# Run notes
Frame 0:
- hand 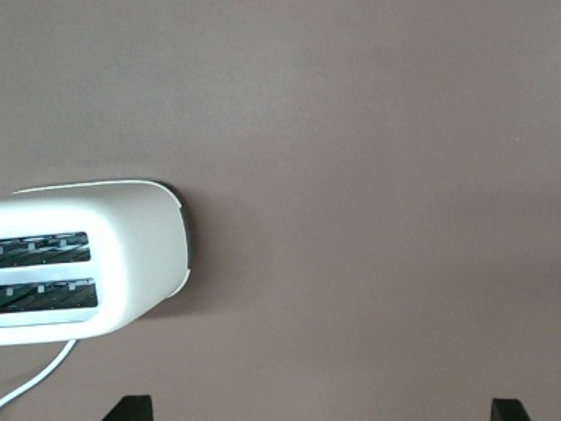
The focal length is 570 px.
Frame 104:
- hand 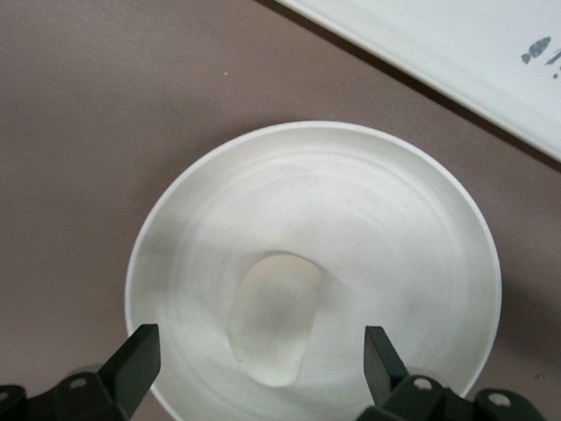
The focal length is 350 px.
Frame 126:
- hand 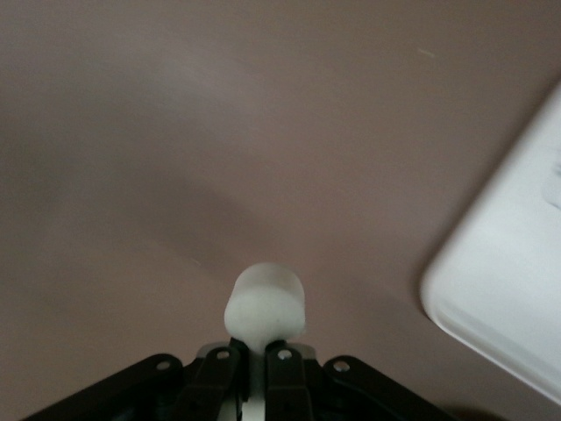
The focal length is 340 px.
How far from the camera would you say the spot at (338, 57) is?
Roughly 9.9 inches.
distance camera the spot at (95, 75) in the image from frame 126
Roughly 10.9 inches.
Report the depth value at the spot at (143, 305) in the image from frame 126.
Roughly 11.6 inches.
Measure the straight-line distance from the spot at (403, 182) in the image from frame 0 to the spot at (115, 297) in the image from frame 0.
Roughly 12.2 inches.
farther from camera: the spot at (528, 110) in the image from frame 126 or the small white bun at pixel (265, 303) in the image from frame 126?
The spot at (528, 110) in the image from frame 126.
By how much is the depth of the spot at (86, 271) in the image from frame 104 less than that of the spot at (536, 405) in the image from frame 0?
16.4 inches.
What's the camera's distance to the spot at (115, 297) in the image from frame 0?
Roughly 20.6 inches.
